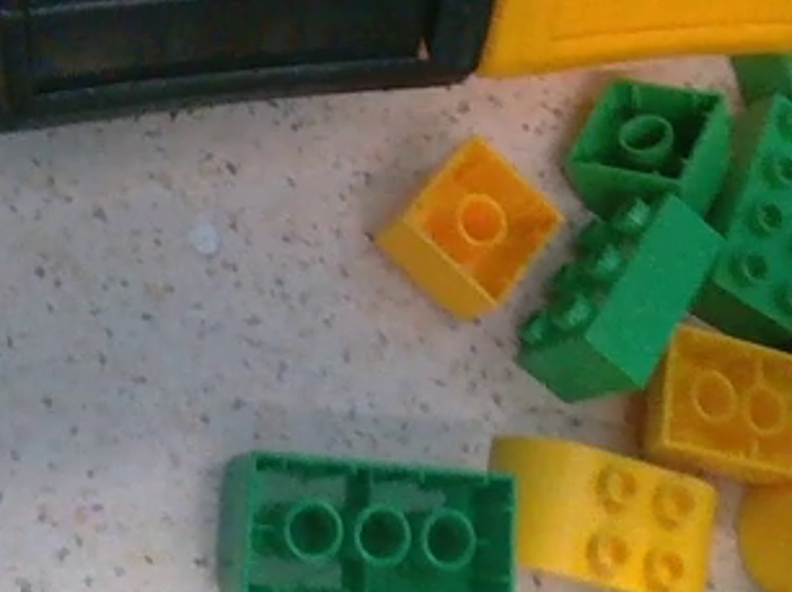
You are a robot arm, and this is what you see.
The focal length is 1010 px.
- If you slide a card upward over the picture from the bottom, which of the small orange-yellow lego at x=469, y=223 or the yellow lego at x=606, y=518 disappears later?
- The small orange-yellow lego
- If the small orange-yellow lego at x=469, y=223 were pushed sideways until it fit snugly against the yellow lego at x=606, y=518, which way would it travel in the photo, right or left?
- Right
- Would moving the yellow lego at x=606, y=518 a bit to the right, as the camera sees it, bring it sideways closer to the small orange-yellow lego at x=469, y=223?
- No
